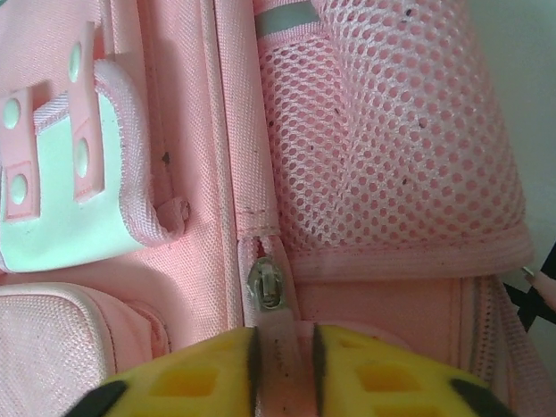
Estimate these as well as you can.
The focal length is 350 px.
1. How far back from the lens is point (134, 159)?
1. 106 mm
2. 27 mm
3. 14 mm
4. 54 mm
1. 106 mm
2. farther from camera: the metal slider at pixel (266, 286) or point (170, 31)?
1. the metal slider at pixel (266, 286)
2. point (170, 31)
2. point (170, 31)
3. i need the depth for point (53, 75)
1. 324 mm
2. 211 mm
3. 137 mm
3. 137 mm
